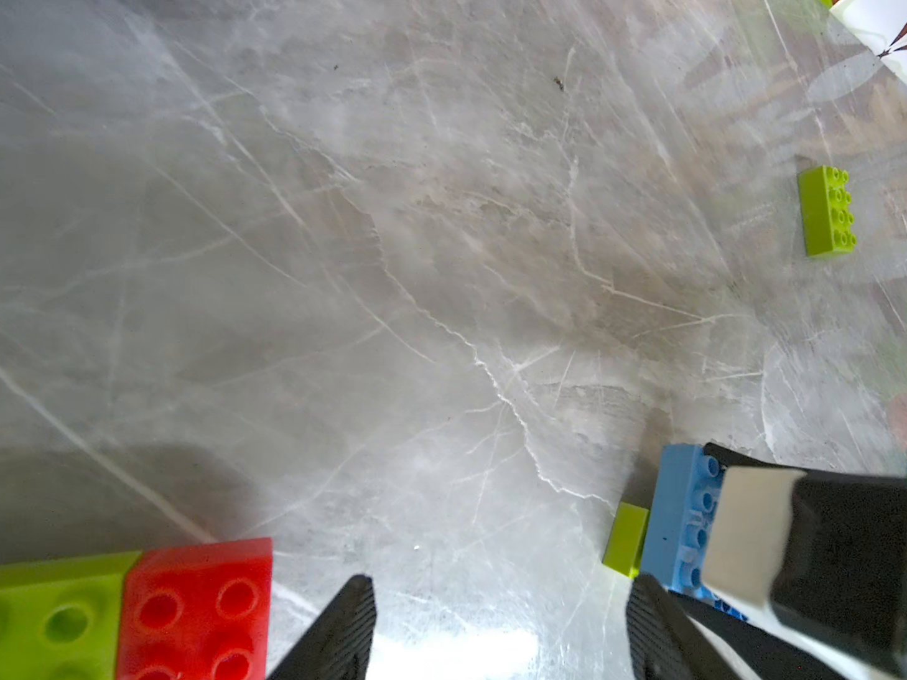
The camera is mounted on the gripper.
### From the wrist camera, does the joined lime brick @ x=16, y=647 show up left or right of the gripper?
I'd say left.

